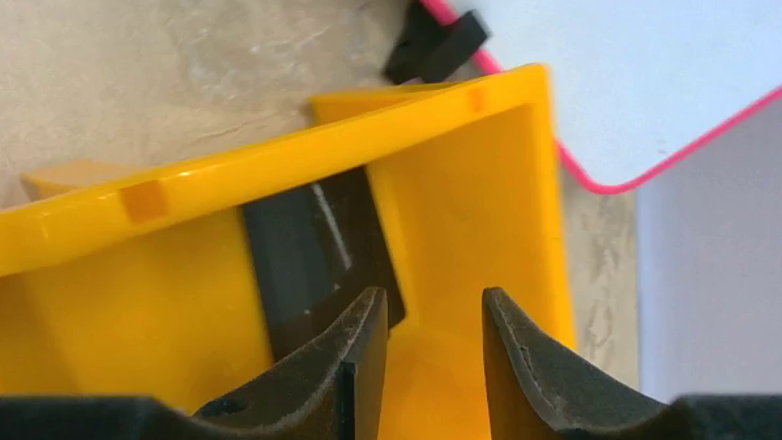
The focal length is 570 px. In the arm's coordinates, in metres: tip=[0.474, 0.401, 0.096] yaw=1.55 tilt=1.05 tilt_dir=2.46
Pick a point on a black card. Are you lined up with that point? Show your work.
Black card: pixel (299, 259)
Where the gripper would land if it went straight down: (280, 261)
Error right in the picture ≈ 0.007 m
Error up in the picture ≈ 0.000 m
Picture right, in the arm's axes = (cos(yaw), sin(yaw)) = (cos(1.55), sin(1.55)) = (0.021, 1.000)
Picture up, in the arm's axes = (-sin(yaw), cos(yaw)) = (-1.000, 0.021)
Move = error right * picture right + error up * picture up = 0.007 * (0.021, 1.000) + 0.000 * (-1.000, 0.021) = (0.000, 0.007) m
Target = tip + move = (0.474, 0.401) + (0.000, 0.007) = (0.474, 0.408) m
Distance to move = sqrt(0.000^2 + 0.007^2) = 0.007 m
Lined up (within 0.02 m)? 0.007 < 0.02, so yes
